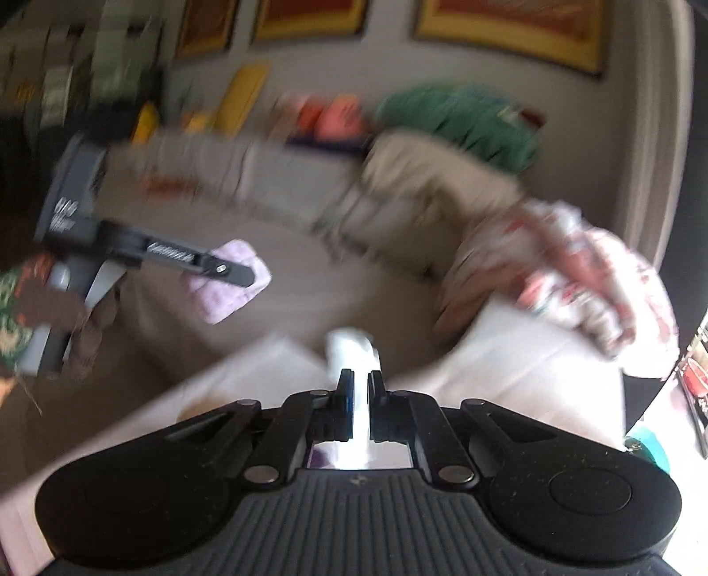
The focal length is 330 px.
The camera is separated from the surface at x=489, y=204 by 31 in.
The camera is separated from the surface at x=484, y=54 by 33 in.
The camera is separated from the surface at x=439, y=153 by 32 in.
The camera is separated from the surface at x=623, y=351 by 14 in.
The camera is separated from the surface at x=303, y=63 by 47 in.
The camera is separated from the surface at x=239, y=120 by 53 in.
